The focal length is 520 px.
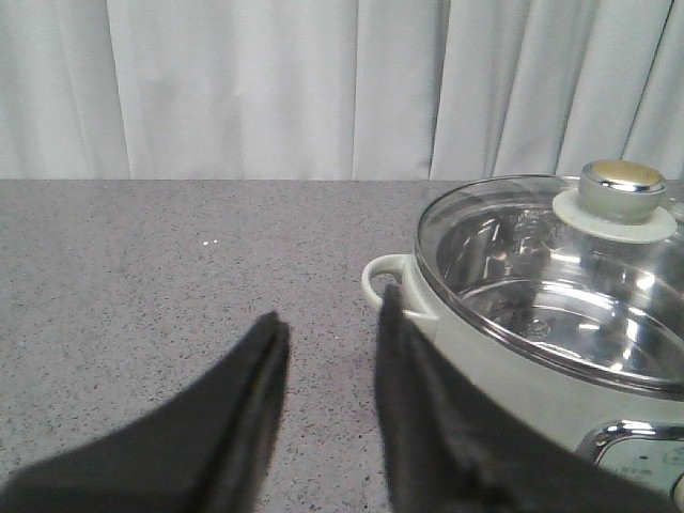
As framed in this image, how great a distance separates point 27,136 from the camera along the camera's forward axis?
2.354ft

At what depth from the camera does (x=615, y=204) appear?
303mm

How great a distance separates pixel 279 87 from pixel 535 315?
453 mm

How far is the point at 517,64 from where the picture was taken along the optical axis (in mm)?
709

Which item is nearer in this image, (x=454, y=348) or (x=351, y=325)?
(x=454, y=348)

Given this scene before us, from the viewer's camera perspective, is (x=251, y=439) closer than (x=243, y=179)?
Yes

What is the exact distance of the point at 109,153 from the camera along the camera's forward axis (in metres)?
0.736

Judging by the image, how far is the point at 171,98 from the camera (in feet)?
2.300

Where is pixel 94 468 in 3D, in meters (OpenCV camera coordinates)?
(-0.029, 0.028, 0.062)

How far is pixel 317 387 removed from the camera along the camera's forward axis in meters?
0.419

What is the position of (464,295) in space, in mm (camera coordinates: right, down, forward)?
(101, 52, 434)

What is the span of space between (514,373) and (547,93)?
1.889 ft

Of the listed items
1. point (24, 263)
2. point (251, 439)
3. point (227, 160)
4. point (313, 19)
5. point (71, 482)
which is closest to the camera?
point (71, 482)

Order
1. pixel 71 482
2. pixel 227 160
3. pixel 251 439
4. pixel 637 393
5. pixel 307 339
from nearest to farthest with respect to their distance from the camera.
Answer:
1. pixel 71 482
2. pixel 251 439
3. pixel 637 393
4. pixel 307 339
5. pixel 227 160

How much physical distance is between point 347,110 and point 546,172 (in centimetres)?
32.4

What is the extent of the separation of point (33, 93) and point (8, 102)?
0.037m

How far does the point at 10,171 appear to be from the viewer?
0.744 meters

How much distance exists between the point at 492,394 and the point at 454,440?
8.88 inches

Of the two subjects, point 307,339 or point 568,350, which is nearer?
point 568,350

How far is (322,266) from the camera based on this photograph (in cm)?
57.5

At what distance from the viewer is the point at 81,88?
685 mm

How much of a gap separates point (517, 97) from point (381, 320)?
680mm

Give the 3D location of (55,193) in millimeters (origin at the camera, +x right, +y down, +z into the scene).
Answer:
(-389, -52, 714)
